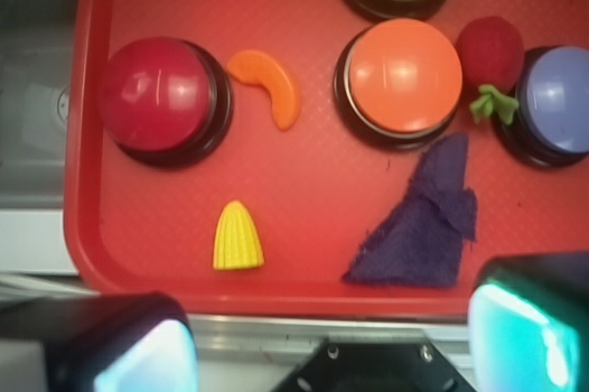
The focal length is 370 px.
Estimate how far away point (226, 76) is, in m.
0.248
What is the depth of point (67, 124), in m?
0.232
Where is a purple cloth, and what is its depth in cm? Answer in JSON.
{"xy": [413, 249], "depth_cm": 24.2}
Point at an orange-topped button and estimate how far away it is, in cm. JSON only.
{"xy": [403, 66], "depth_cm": 22.6}
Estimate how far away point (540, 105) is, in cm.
23.2
